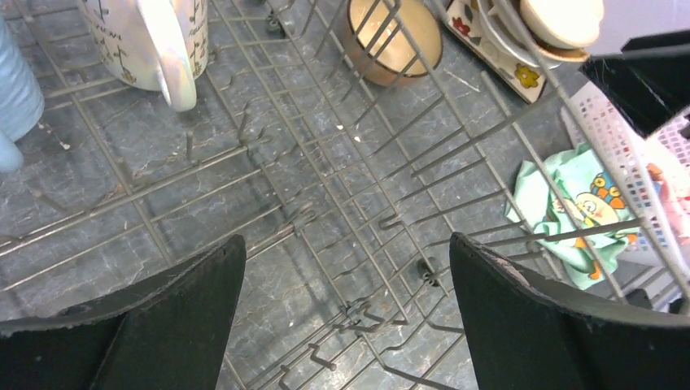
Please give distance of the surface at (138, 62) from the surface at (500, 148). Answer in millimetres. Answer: 468
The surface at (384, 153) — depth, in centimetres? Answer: 43.8
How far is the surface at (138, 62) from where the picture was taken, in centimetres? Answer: 26.8
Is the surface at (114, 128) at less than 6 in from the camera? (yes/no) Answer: No.
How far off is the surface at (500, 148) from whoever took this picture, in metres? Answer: 0.528
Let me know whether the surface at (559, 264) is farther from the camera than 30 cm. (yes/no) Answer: Yes.
